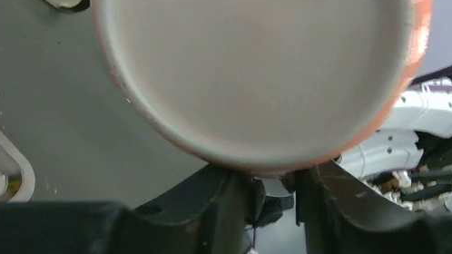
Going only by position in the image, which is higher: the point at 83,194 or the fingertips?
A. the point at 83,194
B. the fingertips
B
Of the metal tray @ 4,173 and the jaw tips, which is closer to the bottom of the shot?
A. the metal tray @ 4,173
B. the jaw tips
A
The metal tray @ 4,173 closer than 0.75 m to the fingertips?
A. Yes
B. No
A
